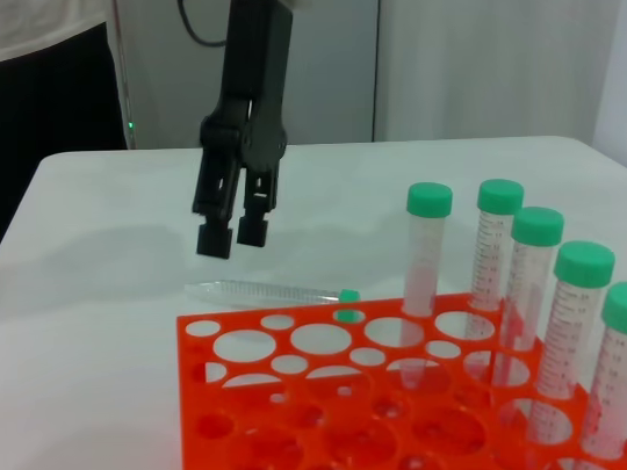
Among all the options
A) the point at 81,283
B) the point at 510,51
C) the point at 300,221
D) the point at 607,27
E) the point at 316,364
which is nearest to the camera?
the point at 316,364

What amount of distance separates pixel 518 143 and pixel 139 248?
50.7 cm

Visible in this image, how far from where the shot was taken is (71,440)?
0.36 metres

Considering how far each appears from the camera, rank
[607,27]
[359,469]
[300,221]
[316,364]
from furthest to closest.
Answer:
1. [607,27]
2. [300,221]
3. [316,364]
4. [359,469]

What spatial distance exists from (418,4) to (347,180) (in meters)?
0.98

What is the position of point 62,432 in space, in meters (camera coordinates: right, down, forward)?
(-0.129, 0.102, 0.364)

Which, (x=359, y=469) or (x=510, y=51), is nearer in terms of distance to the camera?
(x=359, y=469)

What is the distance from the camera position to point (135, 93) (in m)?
1.97

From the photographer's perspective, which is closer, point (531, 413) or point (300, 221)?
point (531, 413)

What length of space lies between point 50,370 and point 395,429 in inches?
8.98

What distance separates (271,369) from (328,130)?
176.2 centimetres

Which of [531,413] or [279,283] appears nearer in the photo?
[531,413]

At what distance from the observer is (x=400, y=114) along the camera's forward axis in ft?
5.67

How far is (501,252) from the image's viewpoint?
327mm

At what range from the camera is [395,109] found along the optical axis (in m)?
1.75

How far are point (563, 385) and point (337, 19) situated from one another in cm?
175.0

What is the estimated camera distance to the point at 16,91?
1.20 metres

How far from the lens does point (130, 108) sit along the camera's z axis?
199.1cm

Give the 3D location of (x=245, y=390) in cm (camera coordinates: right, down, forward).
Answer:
(-3.0, 6.8, 30.6)

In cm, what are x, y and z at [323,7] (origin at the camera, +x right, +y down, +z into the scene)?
(2.7, -60.6, 190.0)

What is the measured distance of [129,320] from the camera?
0.46 meters

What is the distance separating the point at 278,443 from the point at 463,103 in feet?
3.73

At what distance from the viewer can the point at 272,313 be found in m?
0.35
